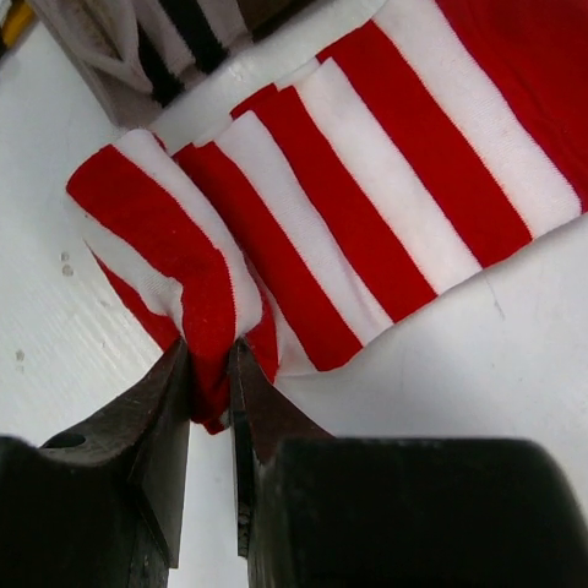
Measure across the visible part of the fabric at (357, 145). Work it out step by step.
Actual size: about 8.5 cm
Edge pixels: (314, 61), (435, 297)
Size in pixels = sqrt((435 - 314)^2 + (297 - 61)^2) = 265 px
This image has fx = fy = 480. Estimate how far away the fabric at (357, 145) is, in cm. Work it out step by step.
Depth = focal length * actual size / size in pixels = 480 * 8.5 / 265 = 15.4 cm
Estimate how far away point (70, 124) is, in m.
0.176
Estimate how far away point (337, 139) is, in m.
0.154
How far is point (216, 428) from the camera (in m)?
0.142
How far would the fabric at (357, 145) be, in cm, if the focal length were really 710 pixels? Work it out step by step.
Depth = focal length * actual size / size in pixels = 710 * 8.5 / 265 = 22.8 cm
